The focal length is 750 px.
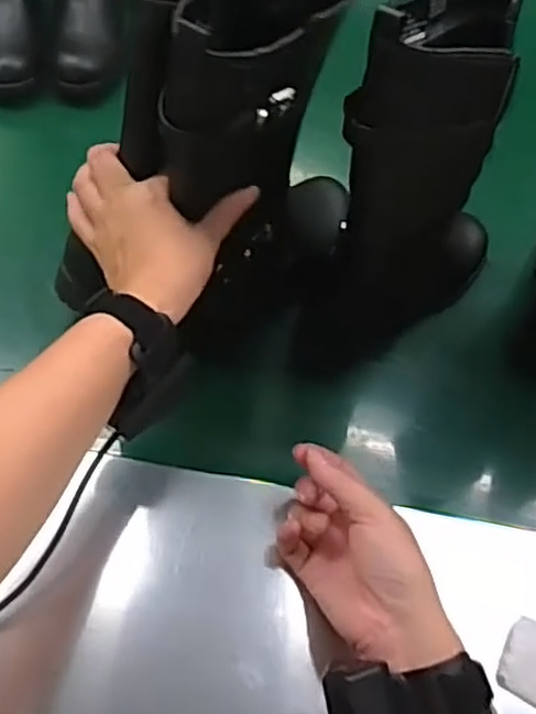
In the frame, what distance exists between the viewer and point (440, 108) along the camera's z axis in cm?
40.7

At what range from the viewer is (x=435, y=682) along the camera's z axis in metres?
0.43

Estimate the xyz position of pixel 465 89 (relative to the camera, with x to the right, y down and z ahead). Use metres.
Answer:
(0.106, -0.147, 0.400)

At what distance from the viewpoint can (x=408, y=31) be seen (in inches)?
17.24

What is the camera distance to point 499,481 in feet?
3.10

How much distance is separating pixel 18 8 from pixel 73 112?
4.81 inches

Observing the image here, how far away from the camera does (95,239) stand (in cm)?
50.4

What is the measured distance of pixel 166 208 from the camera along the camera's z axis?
0.47m

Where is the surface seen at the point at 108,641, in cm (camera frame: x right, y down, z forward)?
(-30.2, 51.8, 143.4)

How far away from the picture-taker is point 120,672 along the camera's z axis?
4.696 ft

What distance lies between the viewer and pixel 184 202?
47.0 cm

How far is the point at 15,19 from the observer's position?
0.74 metres

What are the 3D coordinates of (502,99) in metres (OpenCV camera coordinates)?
(0.130, -0.146, 0.413)
